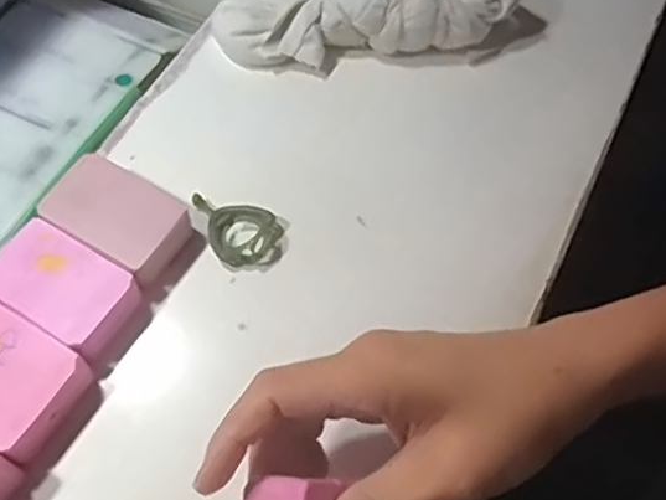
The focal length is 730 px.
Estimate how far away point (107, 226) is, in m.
0.377
